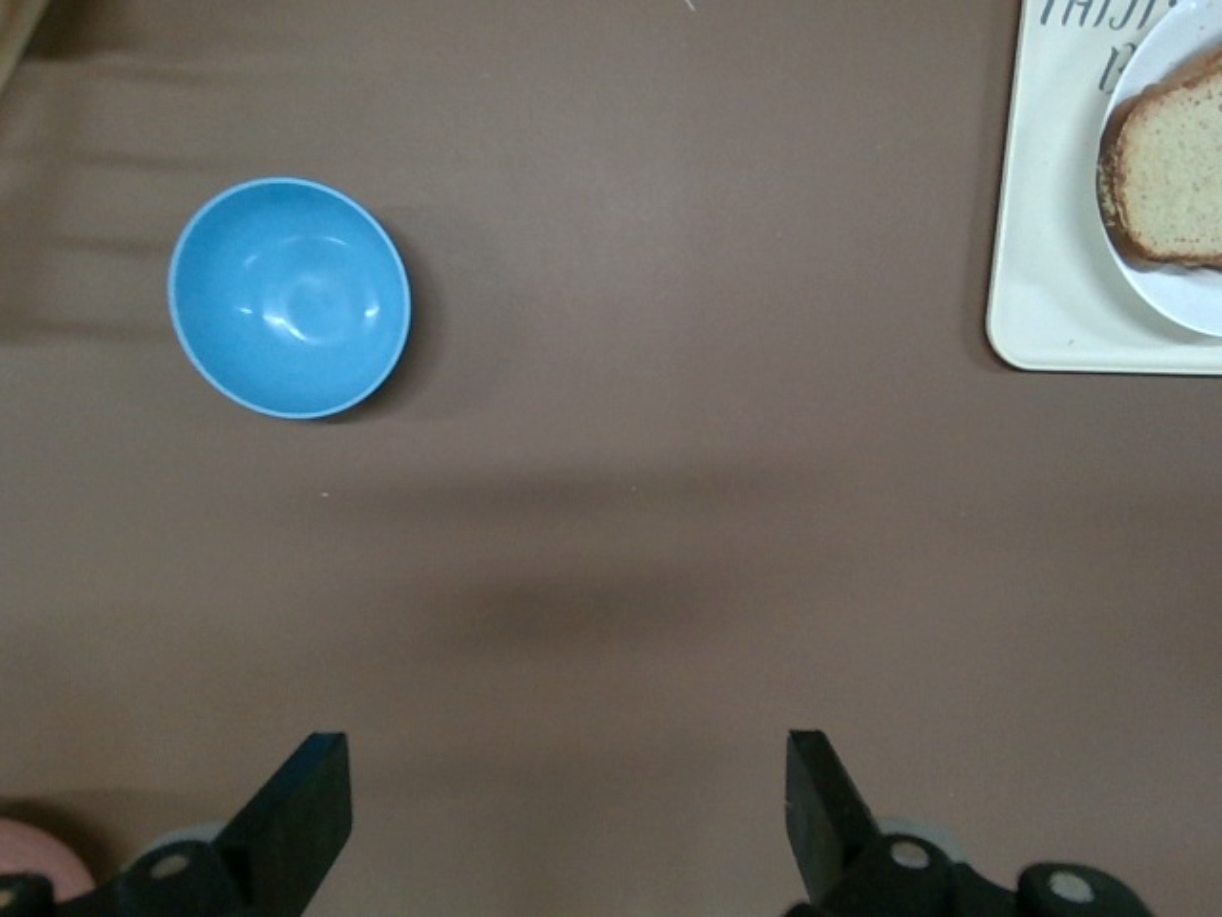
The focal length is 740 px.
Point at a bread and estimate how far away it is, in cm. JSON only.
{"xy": [1159, 148], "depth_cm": 43.3}
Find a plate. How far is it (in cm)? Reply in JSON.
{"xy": [1186, 295], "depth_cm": 50.0}
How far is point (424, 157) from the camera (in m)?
0.46
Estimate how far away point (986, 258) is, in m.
0.49
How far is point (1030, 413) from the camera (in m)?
0.51
